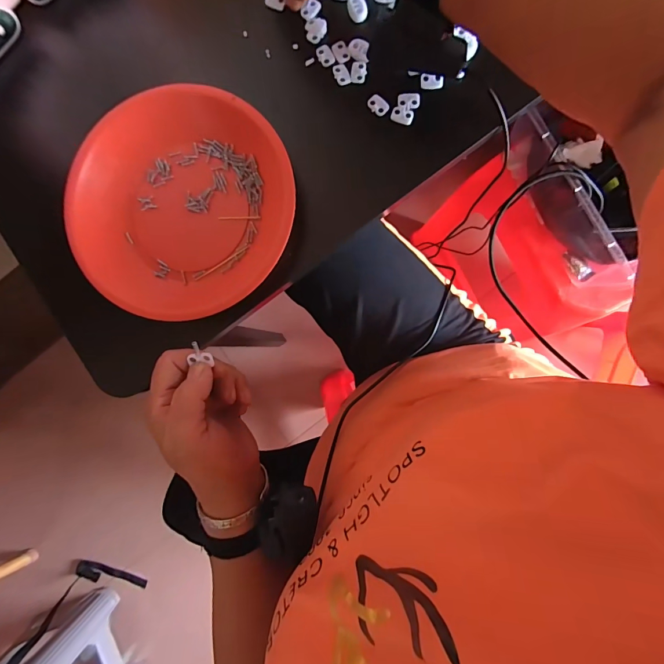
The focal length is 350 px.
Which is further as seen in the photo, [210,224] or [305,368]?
[305,368]

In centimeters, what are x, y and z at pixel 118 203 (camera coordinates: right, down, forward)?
(-19.3, -11.7, 32.1)

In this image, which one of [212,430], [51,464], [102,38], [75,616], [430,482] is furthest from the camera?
[51,464]

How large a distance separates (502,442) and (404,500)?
2.68 inches

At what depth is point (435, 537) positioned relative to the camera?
18.9 cm

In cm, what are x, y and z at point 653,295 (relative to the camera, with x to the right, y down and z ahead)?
(15.6, -1.8, 17.2)

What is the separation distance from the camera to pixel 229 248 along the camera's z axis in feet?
1.04

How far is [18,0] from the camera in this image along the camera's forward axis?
0.33 meters

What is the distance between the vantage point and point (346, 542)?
0.23 metres

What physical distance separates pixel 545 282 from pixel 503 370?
0.33m

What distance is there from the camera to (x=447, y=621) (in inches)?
6.12

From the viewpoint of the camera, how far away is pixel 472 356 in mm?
360

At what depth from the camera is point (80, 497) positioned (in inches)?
59.15

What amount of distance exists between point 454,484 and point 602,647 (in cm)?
8.3

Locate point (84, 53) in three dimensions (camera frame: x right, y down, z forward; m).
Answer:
(-0.268, -0.302, 0.384)

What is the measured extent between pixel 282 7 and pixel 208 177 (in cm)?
16.9

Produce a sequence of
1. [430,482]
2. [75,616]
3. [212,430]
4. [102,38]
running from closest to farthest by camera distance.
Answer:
[430,482], [212,430], [102,38], [75,616]

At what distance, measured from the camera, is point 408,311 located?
0.38m

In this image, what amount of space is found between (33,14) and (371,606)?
1.835 feet

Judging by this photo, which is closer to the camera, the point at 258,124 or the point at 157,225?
the point at 258,124

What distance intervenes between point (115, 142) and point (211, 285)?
15.0cm

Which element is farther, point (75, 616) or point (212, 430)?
point (75, 616)

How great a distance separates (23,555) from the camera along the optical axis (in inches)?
42.73
